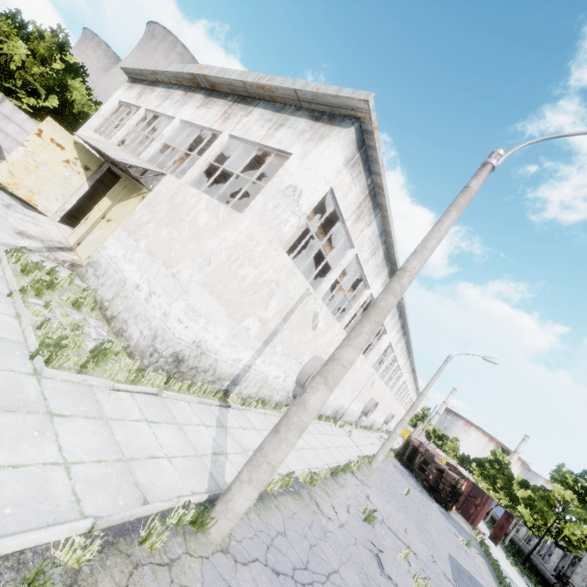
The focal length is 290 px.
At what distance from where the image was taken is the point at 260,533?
19.2 feet

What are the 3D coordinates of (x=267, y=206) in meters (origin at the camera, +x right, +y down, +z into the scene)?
(-0.79, -2.63, 8.91)

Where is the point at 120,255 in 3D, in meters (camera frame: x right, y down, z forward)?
(-6.40, -1.41, 10.87)

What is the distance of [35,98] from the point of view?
20188 mm

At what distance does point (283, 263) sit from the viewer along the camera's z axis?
9.83 m

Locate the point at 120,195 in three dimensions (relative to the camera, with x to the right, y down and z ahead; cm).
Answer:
(-755, -426, 1281)

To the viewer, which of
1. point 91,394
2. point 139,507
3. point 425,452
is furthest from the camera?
point 425,452

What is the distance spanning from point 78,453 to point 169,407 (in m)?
3.13

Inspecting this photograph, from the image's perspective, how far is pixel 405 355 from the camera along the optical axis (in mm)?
31969

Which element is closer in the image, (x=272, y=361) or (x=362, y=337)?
(x=362, y=337)

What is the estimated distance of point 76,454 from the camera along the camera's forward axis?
4484 millimetres

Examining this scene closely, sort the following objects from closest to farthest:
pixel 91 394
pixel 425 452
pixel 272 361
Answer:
pixel 91 394
pixel 272 361
pixel 425 452

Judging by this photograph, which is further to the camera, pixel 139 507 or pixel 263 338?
pixel 263 338

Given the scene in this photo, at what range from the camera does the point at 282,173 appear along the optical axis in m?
9.30

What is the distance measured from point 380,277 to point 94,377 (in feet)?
45.1

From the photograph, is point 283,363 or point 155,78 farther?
point 155,78

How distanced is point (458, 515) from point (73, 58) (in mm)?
48308

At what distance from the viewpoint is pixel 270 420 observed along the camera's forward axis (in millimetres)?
12523

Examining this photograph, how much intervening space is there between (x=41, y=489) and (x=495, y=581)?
73.0 ft

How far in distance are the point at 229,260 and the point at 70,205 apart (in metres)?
12.0

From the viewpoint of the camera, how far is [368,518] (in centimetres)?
1001

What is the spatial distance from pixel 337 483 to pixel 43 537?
416 inches

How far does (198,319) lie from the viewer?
8.37m
